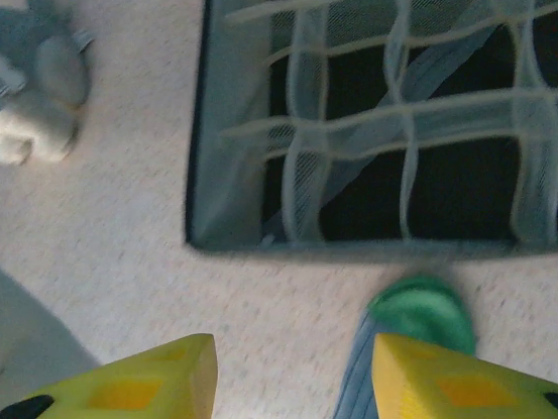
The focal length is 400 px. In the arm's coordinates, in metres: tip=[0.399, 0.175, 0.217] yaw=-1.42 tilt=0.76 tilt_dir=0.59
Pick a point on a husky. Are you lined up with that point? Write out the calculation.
Husky: pixel (19, 101)
Going straight down, the gripper lands at: (399, 314)
Offset right in the picture ≈ -0.334 m
Offset up in the picture ≈ 0.195 m
Picture right, in the arm's axes = (cos(yaw), sin(yaw)) = (cos(-1.42), sin(-1.42)) = (0.150, -0.989)
Picture up, in the arm's axes = (-sin(yaw), cos(yaw)) = (0.989, 0.150)
Move = offset right × picture right + offset up × picture up = -0.334 × (0.150, -0.989) + 0.195 × (0.989, 0.150) = (0.143, 0.360) m
New position = tip + move = (0.399, 0.175) + (0.143, 0.360) = (0.542, 0.535) m
Distance to move = √(0.143² + 0.360²) = 0.387 m
Lined up (within 0.02 m)? 0.387 ≥ 0.02, so no
